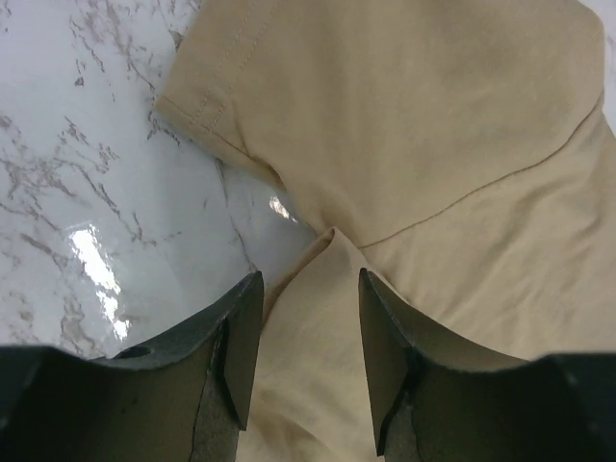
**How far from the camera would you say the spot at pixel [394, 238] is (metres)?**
About 0.182 m.

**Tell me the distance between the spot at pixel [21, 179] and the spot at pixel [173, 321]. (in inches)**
About 2.9 in.

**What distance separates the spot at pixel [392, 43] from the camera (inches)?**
About 6.3 in.

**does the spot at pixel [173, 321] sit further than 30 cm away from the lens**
No.

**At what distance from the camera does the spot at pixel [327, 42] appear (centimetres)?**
About 15.1 cm.

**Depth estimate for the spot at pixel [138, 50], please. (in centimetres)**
About 13.0 cm.

